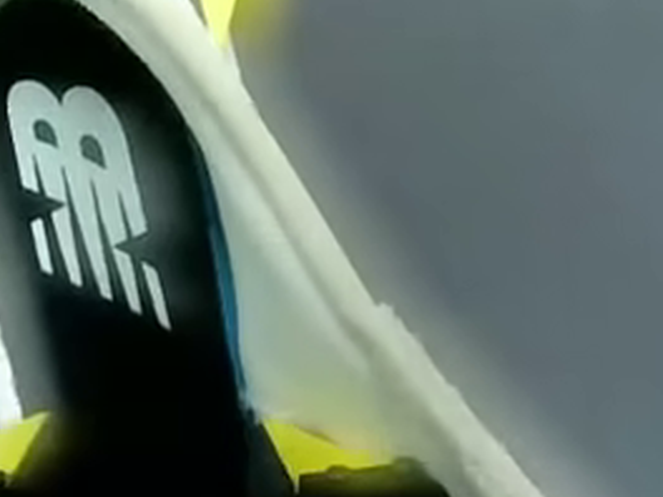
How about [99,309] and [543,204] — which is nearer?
[99,309]

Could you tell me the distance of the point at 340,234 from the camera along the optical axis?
0.157 meters

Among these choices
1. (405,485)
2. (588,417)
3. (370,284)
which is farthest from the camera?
(588,417)

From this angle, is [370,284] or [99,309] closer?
[99,309]

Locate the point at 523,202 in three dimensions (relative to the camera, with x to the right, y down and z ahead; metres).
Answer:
(0.066, -0.014, 0.170)

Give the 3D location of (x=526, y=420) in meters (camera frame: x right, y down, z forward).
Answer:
(0.075, 0.061, 0.179)

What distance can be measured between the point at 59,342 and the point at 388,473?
7.8cm

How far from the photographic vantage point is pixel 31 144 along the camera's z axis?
0.327ft

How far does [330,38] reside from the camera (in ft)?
0.497

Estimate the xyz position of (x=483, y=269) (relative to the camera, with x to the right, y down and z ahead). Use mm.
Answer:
(50, 7, 168)

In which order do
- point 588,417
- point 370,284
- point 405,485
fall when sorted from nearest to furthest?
point 405,485 < point 370,284 < point 588,417

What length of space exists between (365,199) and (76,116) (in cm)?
8.6

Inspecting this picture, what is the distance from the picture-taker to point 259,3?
146 millimetres

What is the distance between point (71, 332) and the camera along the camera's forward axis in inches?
4.27

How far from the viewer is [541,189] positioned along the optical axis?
17.1cm

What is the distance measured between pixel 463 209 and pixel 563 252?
1.75 inches

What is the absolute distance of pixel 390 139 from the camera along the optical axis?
6.21 inches

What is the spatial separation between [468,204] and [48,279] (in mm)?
124

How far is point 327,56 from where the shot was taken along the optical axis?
152 mm

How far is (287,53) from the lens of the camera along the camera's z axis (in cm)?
14.9

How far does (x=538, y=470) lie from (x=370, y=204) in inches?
4.89

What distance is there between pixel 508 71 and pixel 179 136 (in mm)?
116

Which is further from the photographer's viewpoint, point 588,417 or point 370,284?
point 588,417
